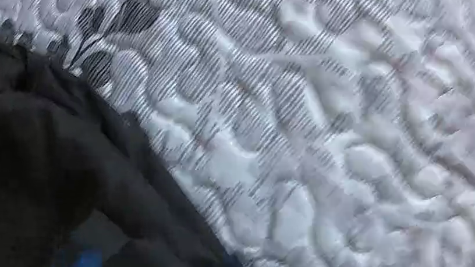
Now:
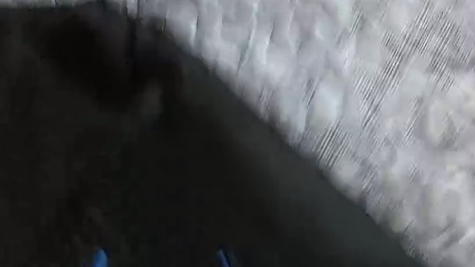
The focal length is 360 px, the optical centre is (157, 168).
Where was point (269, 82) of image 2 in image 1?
[228, 174]
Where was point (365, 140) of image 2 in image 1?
[335, 265]
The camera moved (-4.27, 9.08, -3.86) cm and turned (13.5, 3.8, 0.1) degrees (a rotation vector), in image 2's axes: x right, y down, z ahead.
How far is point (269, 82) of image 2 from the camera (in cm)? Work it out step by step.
In image 1: (228, 174)
Lens distortion: too large to triangulate
Depth ≈ 19.8 cm
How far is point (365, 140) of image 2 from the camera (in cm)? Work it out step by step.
In image 1: (335, 265)
Lens distortion: too large to triangulate
Depth ≈ 17.2 cm
